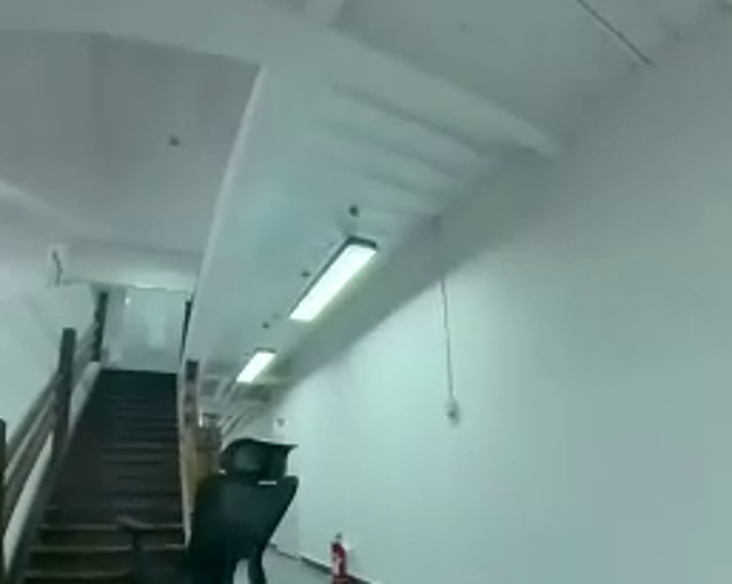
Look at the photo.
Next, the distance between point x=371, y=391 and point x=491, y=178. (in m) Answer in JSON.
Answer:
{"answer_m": 1.67}
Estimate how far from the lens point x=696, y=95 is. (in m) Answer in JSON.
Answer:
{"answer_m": 1.47}
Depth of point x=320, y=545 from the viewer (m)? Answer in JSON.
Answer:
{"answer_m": 3.48}
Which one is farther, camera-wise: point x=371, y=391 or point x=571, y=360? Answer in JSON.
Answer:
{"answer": "point x=371, y=391"}
